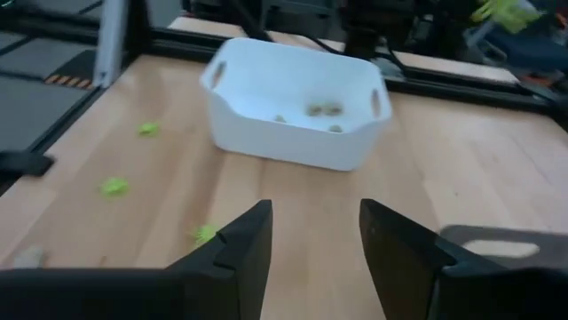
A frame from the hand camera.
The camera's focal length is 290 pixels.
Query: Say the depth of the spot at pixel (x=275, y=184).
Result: I'd say 12.2 inches.
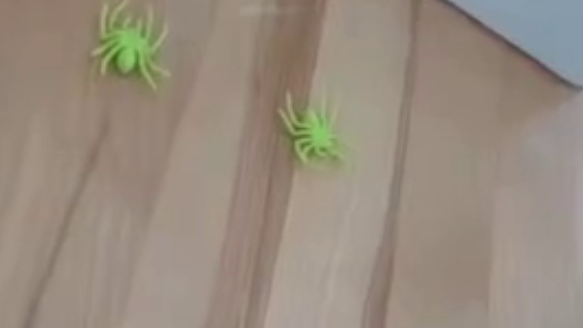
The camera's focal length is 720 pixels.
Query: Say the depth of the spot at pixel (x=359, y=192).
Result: I'd say 11.1 inches.
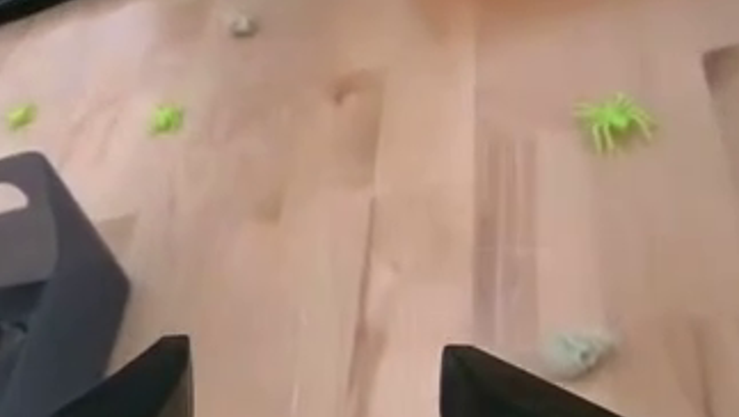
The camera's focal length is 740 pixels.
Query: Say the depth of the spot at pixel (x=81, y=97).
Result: I'd say 20.4 inches.
